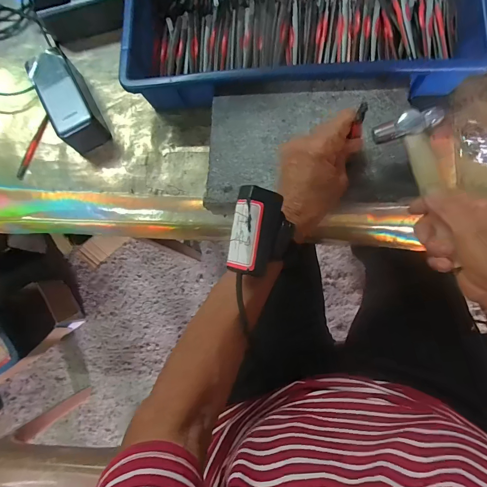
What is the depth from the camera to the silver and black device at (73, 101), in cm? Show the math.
Edges: (42, 51), (92, 151)
True size parallel to the image plane ≈ 15.2 cm
Size in pixels = √((92 − 42)² + (151 − 51)²) = 112 px
Focal length ≈ 320 px
Distance from the camera = focal length × true size / size in pixels = 320 × 15.2 / 112 = 43.4 cm
